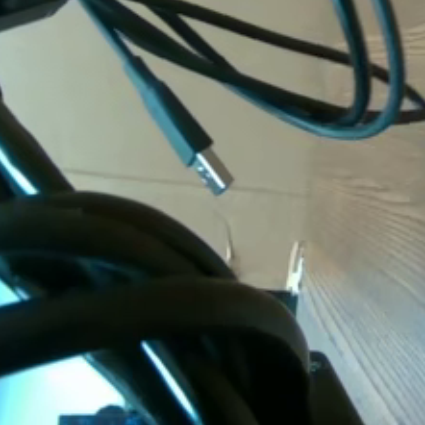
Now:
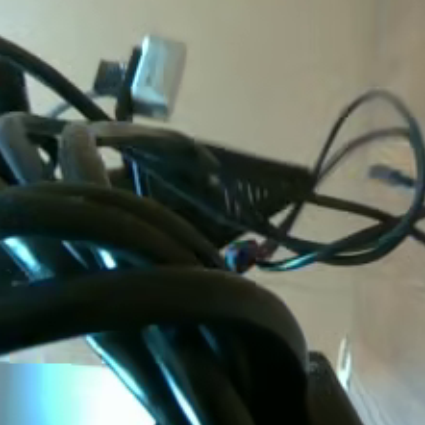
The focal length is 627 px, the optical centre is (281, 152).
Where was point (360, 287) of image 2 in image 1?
[313, 189]
